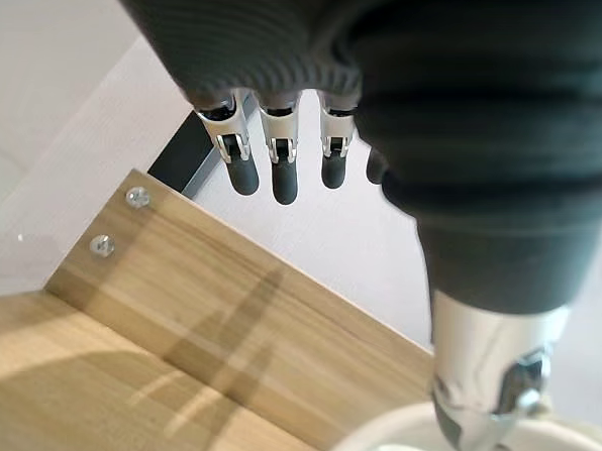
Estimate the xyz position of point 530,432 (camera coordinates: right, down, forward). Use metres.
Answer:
(0.082, 0.074, 0.105)

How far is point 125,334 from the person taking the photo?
0.382 feet

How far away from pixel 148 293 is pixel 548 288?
0.419ft

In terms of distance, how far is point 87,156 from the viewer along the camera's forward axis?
0.169 meters

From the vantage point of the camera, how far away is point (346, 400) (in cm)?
12.4

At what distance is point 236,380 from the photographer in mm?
120

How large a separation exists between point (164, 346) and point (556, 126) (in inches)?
5.23

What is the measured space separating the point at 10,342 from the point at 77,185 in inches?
3.86

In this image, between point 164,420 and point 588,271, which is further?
point 588,271

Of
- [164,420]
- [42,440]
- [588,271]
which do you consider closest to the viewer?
[42,440]

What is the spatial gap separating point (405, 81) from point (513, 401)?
7.5 cm

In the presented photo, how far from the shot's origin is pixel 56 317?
111mm

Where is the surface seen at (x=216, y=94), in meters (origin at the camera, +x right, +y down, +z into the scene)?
(-0.021, -0.032, 0.075)

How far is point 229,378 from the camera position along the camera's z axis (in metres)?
0.120

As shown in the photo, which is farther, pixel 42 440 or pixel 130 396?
pixel 130 396

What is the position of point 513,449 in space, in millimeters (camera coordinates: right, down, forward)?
(74, 78, 102)

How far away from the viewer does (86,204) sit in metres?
0.160

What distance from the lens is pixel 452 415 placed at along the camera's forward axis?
0.067 meters

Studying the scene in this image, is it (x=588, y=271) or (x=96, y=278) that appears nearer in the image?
(x=96, y=278)

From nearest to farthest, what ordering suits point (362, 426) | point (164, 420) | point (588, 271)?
1. point (164, 420)
2. point (362, 426)
3. point (588, 271)

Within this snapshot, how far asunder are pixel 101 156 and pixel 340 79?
0.520ft

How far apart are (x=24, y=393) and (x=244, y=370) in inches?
2.68

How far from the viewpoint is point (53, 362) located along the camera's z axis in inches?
3.57
